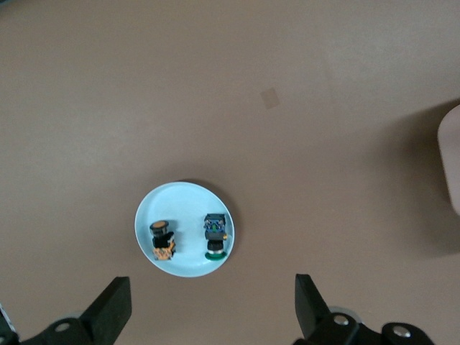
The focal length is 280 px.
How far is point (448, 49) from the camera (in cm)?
41.3
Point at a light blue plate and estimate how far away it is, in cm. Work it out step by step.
Pixel: (182, 204)
Edges: (135, 229), (233, 229)
Span in the image = 233 - 135 = 98 px
True span: about 18.4 cm
Depth = focal length * true span / span in the image = 280 * 18.4 / 98 = 52.6 cm
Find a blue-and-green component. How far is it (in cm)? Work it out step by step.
Pixel: (214, 221)
Edges: (214, 214), (217, 260)
Span in the image = sqrt((217 - 214)^2 + (260 - 214)^2) = 46 px
True span: about 8.4 cm
Depth = focal length * true span / span in the image = 280 * 8.4 / 46 = 51.1 cm
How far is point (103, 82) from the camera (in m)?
0.48
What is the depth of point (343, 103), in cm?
44.6
